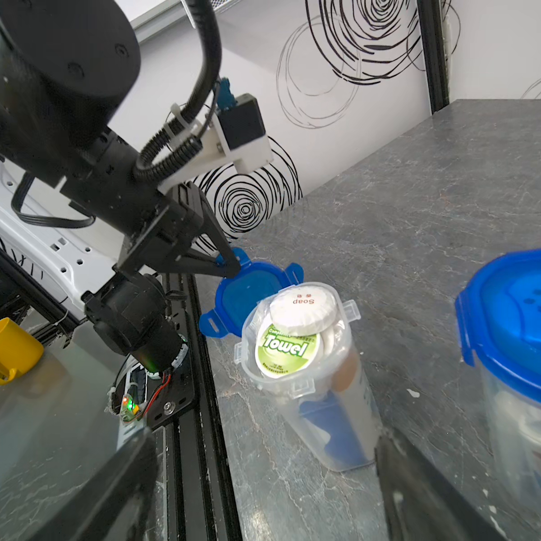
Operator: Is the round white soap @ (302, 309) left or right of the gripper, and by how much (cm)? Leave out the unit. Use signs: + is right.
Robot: 2.1
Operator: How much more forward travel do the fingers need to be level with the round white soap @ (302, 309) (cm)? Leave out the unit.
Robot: 10.4
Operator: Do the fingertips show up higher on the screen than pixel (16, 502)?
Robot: yes
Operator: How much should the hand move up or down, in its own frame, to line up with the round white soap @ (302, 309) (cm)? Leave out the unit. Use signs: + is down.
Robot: 2.2
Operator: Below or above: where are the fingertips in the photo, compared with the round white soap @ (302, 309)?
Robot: below
